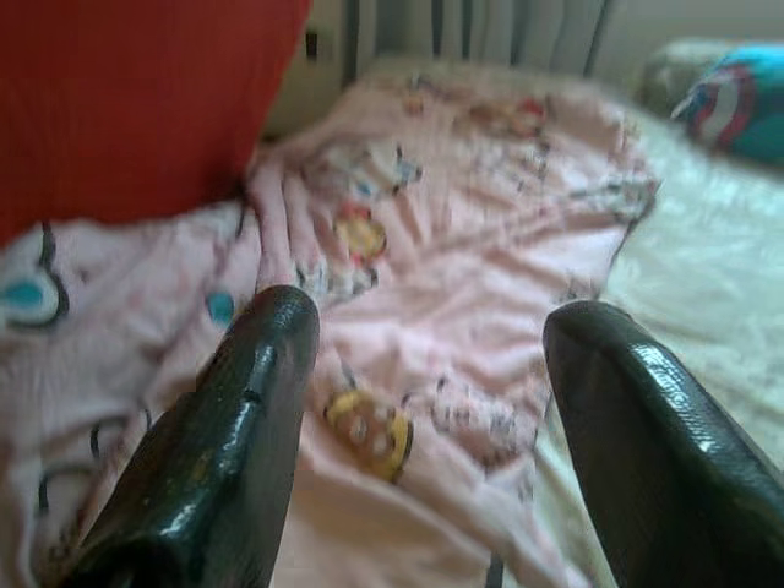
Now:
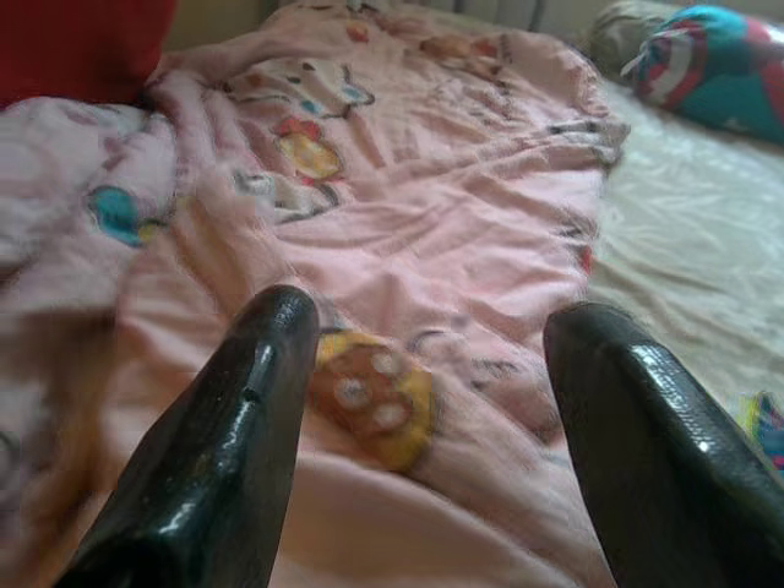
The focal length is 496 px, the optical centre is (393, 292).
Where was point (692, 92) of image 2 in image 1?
[741, 133]
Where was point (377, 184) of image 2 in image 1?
[412, 261]
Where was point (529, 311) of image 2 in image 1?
[511, 368]
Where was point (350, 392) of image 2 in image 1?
[359, 432]
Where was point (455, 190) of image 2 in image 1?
[473, 263]
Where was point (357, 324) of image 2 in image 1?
[369, 381]
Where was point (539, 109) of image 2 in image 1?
[574, 168]
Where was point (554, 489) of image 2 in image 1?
[485, 500]
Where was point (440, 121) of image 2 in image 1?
[476, 193]
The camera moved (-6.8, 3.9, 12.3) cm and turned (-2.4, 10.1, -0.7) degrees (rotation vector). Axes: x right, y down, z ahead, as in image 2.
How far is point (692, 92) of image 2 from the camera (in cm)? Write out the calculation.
Same point in image 1: (741, 133)
Lens distortion: small
Without the rotation = (741, 133) rotated by (2.4, -10.1, 0.7) degrees = (629, 130)
Shift in x = 629 - 692 = -63 px
Pixels from centre = 629 - 393 = 236 px
Depth = (focal length · move right - pixels from centre · move ahead) / shift = (496 · (-6.8) - 236 · 12.3) / (-63) = (-3372.8 - 2902.8) / (-63) = -6275.6 / (-63) = 99.6 cm
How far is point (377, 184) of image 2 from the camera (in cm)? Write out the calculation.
Same point in image 1: (412, 261)
Lens distortion: small
Without the rotation = (412, 261) rotated by (2.4, -10.1, 0.7) degrees = (325, 239)
Shift in y = 239 - 184 = 55 px
Pixels from centre = 239 - 292 = -53 px
Depth = (focal length · move down - pixels from centre · move ahead) / shift = (496 · 3.9 - (-53) · 12.3) / 55 = (1934.4 - (-651.9)) / 55 = 2586.3 / 55 = 47.0 cm
